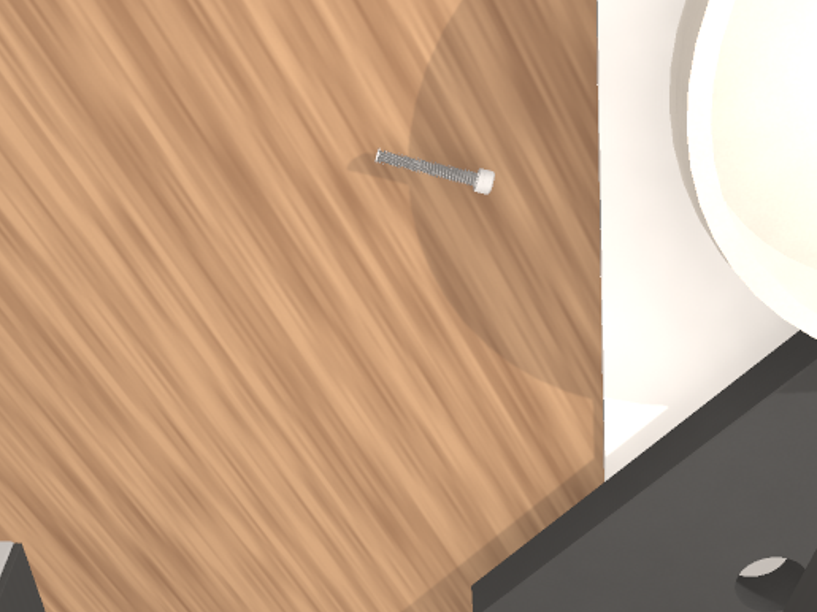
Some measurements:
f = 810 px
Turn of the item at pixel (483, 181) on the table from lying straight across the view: 14°
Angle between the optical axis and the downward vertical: 25°
